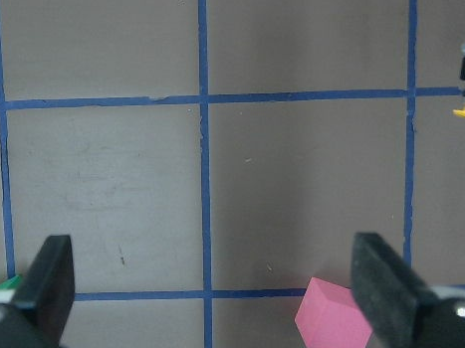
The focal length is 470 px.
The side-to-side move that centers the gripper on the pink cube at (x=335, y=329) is 5.9 in to the right.
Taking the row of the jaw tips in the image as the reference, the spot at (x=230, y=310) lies below it.
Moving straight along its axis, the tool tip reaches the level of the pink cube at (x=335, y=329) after 11.9 in.
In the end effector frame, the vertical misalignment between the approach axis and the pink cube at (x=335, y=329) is 9.5 in down.
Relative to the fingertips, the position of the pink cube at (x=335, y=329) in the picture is lower.
